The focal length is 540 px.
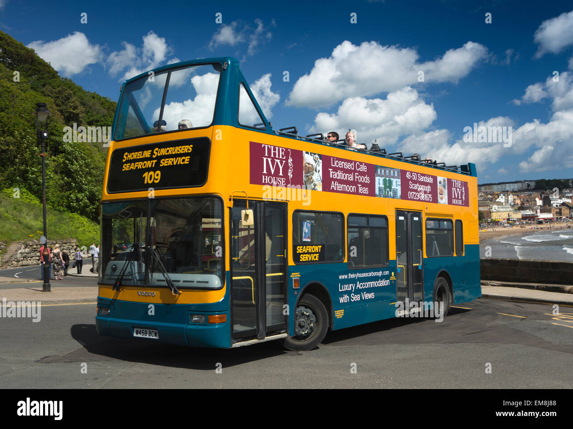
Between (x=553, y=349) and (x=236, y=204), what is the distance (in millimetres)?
6026

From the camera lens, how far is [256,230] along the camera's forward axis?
8.38 meters

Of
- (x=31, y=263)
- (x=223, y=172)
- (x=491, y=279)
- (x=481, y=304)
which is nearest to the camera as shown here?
(x=223, y=172)

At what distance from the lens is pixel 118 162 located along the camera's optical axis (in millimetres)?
8915

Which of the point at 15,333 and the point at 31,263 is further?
the point at 31,263

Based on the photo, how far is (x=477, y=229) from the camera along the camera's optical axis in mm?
15701

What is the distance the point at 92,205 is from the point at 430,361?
2049 inches

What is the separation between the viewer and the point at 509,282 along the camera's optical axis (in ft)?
68.6

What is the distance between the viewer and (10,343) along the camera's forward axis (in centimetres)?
972

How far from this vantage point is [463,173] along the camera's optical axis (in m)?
15.6

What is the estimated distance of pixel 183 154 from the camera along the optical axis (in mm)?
8094

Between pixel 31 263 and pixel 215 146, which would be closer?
pixel 215 146

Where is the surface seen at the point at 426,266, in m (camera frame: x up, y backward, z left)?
(-1.23, -12.92, -3.33)

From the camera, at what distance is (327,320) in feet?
31.9

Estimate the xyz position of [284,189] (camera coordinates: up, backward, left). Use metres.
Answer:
(0.41, -9.04, 0.03)

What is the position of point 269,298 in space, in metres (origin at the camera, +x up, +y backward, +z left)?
(-1.31, -8.48, 0.27)

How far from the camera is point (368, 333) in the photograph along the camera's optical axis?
38.2 ft

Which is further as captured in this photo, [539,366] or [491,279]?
[491,279]

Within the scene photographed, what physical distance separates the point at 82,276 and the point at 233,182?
84.6 ft

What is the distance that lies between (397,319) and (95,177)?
49513mm

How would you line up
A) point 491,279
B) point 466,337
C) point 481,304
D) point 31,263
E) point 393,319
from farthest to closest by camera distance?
point 31,263
point 491,279
point 481,304
point 393,319
point 466,337

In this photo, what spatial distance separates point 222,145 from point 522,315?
386 inches

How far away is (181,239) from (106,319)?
1977mm
